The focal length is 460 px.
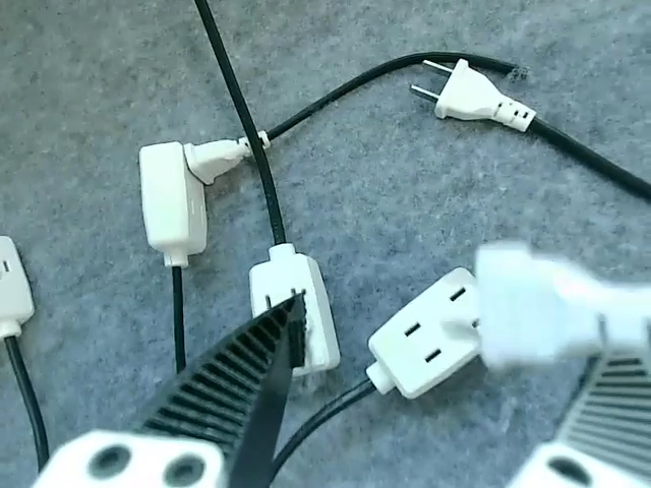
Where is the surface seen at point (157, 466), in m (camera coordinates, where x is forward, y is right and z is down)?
(0.073, -0.026, 0.034)

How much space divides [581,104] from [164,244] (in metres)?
0.205

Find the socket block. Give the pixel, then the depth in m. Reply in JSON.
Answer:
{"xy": [427, 347], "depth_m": 0.180}

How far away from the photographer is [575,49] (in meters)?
0.221

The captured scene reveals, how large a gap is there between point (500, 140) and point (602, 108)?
45 millimetres

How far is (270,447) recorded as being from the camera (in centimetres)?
10.3

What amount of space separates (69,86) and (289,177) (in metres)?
0.175

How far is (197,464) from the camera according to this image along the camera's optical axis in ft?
0.248

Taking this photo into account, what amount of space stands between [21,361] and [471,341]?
23.6 centimetres

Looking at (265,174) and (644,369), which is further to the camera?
(265,174)

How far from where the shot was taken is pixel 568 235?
197mm

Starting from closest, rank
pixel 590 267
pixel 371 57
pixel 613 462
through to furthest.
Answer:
pixel 613 462 → pixel 590 267 → pixel 371 57

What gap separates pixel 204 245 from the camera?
9.44 inches

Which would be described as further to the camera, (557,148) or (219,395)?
(557,148)

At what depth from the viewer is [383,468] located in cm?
19.3

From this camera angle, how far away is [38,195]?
290mm

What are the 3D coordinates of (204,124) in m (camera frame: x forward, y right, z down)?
(0.269, -0.068, -0.072)

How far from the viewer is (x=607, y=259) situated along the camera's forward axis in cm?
19.0

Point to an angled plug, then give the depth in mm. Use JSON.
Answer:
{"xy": [219, 155], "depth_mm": 230}
